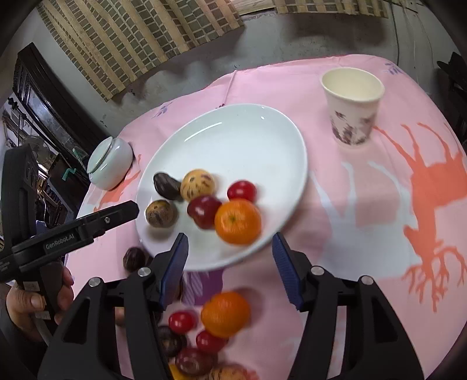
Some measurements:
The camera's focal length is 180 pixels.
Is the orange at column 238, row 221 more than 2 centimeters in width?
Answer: yes
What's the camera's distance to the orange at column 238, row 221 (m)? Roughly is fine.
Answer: 0.16 meters
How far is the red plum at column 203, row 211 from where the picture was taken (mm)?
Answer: 184 millimeters
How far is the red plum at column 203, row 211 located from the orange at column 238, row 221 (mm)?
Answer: 42 millimeters
